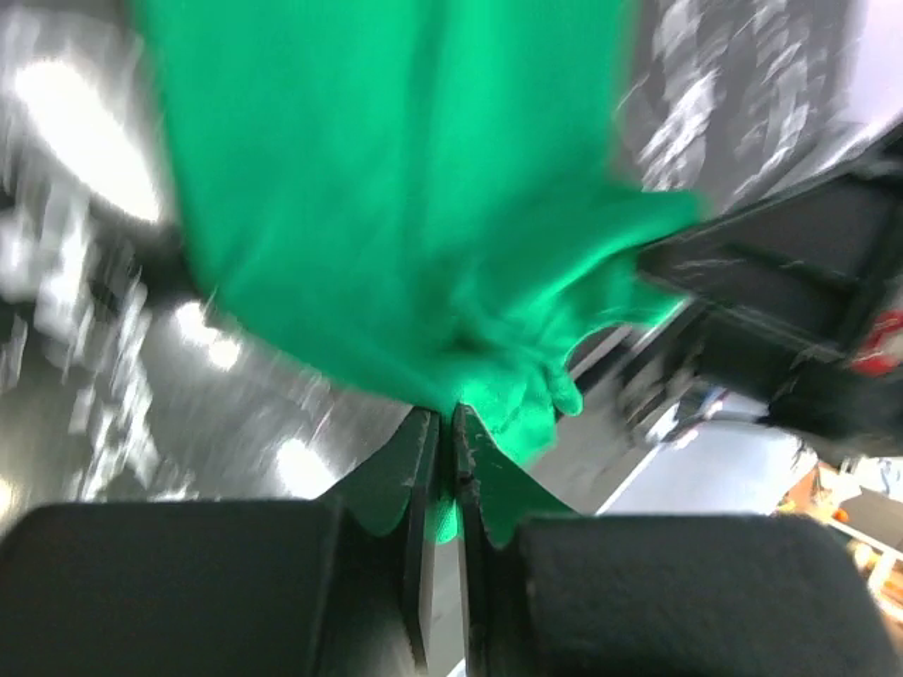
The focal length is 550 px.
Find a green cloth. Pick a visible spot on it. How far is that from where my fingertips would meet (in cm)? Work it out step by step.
Where the fingertips would meet: at (446, 415), depth ≈ 14.9 cm
Green cloth: at (402, 208), depth ≈ 20.4 cm
Forward = object depth − fingertip depth = 20.4 − 14.9 = 5.5 cm
Right of the fingertips ≈ -1.7 cm
Down from the fingertips ≈ -7.0 cm
Straight-line distance = √(forward² + right² + down²) = √(5.5² + (-1.7)² + (-7.0)²) = 9.1 cm
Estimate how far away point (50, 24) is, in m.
0.128
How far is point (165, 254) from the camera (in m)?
0.161
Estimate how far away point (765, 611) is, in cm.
3.1
